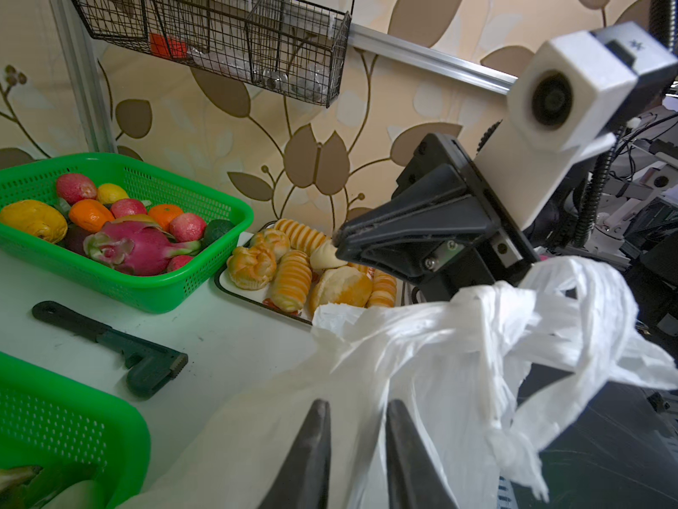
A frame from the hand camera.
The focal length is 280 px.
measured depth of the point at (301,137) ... 24.5 inches
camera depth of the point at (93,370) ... 15.1 inches
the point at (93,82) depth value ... 23.9 inches
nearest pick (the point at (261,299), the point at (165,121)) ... the point at (261,299)
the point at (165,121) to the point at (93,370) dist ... 19.3 inches
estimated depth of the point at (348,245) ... 5.4 inches
